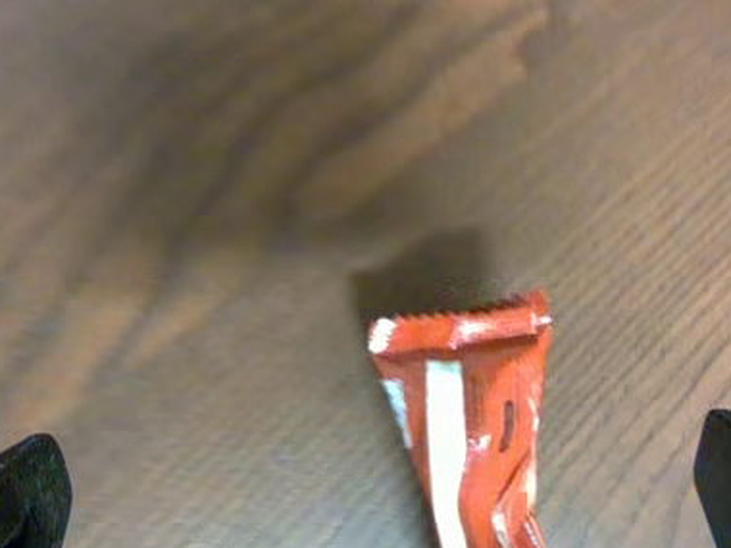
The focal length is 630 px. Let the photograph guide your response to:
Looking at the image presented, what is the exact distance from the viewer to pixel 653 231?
0.216 meters

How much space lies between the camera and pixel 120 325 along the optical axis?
195 millimetres

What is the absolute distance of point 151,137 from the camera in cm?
20.4

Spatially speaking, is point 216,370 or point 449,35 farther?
point 449,35

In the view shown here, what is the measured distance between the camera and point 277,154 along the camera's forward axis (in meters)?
0.207

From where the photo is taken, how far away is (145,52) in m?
0.207

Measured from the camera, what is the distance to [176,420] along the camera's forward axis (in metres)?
0.194

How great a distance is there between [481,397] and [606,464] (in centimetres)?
6.6

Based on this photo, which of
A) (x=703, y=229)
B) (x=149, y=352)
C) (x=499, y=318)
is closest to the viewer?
(x=499, y=318)

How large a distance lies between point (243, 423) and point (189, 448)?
18mm

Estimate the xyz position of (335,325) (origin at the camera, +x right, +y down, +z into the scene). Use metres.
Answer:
(-0.010, 0.017, 0.202)

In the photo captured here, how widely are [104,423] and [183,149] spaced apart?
0.090 meters

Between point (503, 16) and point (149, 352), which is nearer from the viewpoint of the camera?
point (149, 352)

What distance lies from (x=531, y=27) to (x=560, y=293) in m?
0.096

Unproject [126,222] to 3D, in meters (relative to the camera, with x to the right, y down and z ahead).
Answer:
(-0.077, -0.017, 0.199)

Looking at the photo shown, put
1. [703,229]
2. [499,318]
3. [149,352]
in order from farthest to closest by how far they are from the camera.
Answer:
[703,229] > [149,352] > [499,318]

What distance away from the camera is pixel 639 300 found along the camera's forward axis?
0.213 m

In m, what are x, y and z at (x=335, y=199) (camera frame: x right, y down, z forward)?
(-0.010, -0.025, 0.207)

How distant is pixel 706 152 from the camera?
22.2cm

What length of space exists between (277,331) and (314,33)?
103mm

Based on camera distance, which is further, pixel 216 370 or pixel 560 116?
pixel 560 116

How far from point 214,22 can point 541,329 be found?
14.8 cm

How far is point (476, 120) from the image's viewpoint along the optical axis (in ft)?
0.706
